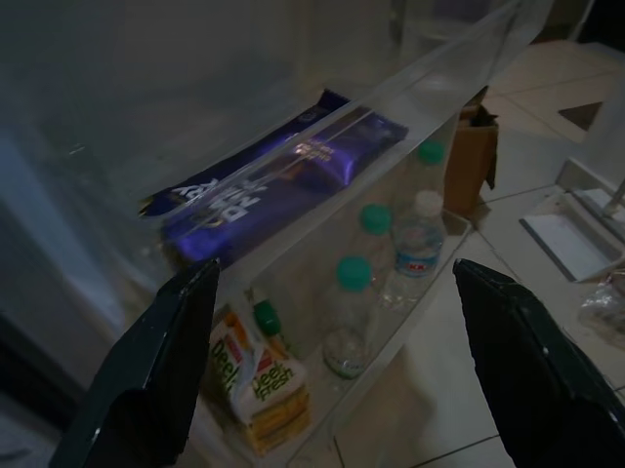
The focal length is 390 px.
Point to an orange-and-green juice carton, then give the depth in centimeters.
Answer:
(262, 385), 31.2 centimeters

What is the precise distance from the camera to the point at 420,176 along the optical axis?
47.2cm

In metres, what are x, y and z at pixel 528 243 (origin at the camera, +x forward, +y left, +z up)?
(1.023, -0.575, -0.019)

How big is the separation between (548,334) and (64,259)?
0.156m

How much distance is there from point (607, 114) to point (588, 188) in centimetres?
19.9

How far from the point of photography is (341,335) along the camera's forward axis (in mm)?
399

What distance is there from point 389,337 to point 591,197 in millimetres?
893

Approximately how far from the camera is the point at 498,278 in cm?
9.2

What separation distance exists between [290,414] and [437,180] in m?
0.314

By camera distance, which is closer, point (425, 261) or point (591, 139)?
point (425, 261)

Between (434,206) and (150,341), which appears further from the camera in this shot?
(434,206)

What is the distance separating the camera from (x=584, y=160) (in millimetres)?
1090

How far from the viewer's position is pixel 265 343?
29.8 centimetres

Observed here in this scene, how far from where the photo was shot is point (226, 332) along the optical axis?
12.60 inches

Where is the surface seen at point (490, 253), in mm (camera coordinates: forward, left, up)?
(1005, -464, -47)

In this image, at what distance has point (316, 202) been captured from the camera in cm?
17.7

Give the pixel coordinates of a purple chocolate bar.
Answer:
(284, 175)

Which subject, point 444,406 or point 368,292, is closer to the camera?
point 368,292

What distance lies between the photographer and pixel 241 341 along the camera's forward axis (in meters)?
0.311
